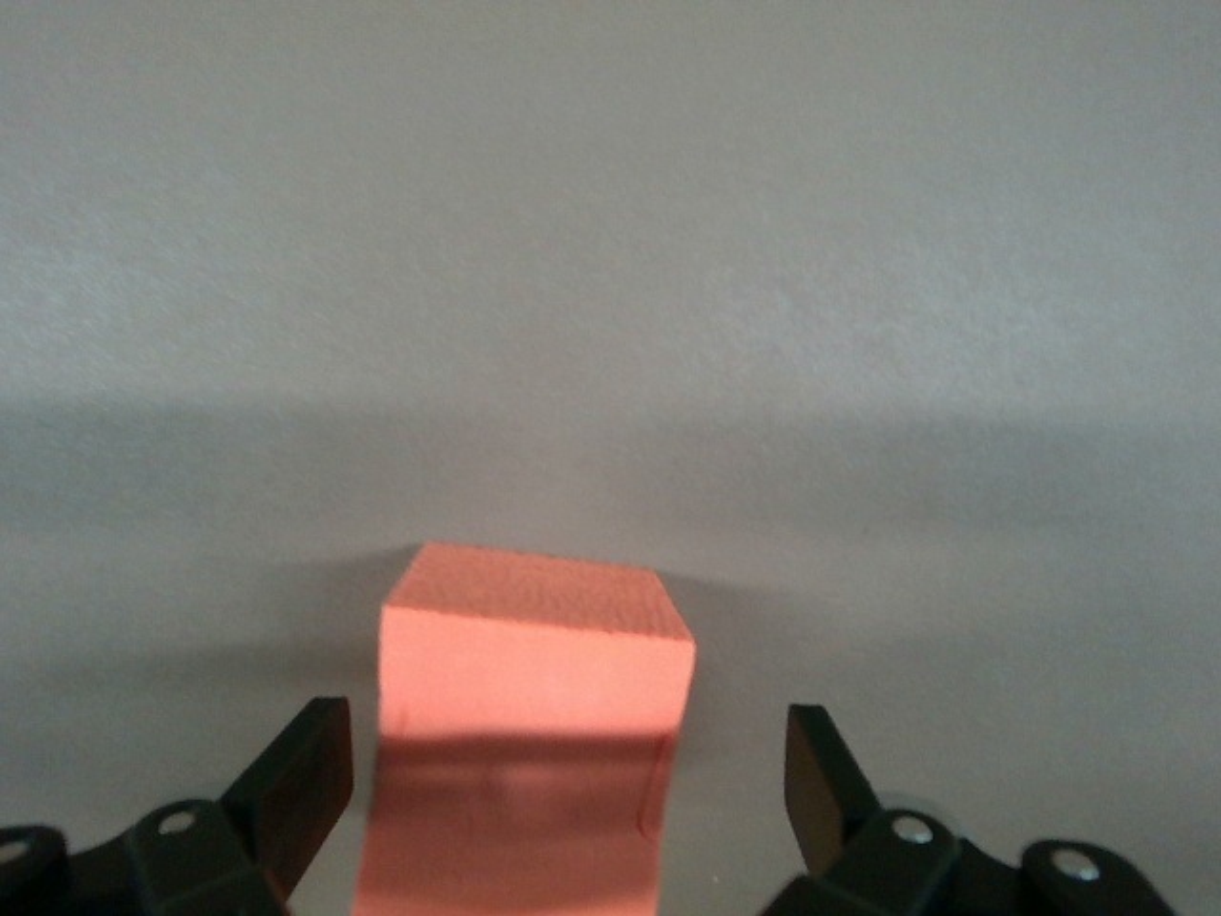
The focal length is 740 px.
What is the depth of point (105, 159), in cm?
17.2
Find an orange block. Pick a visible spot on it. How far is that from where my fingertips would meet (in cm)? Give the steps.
Where the fingertips would meet: pixel (570, 745), depth ≈ 16.4 cm
Orange block: pixel (537, 672), depth ≈ 13.2 cm
Forward = object depth - fingertip depth = 13.2 - 16.4 = -3.2 cm
Right of the fingertips ≈ -0.4 cm
Down from the fingertips ≈ -2.5 cm
Total distance = √(forward² + right² + down²) = √((-3.2)² + (-0.4)² + (-2.5)²) = 4.1 cm
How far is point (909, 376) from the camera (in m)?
0.193
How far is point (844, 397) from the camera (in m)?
0.193
